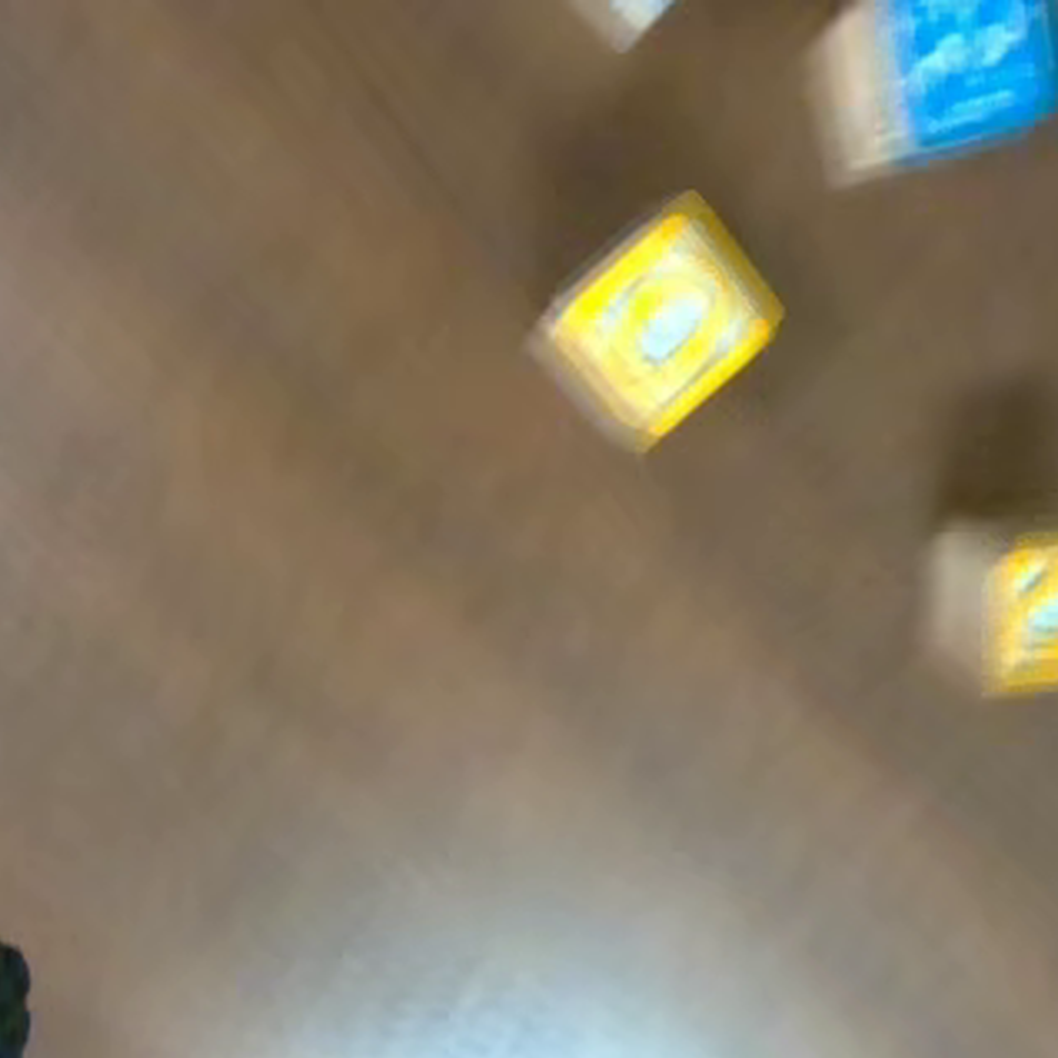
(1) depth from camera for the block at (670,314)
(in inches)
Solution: Somewhere near 8.0 inches.
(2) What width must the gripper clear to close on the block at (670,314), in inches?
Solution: About 1.3 inches.
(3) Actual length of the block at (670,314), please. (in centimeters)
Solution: I'd put the block at (670,314) at 4.7 centimeters.
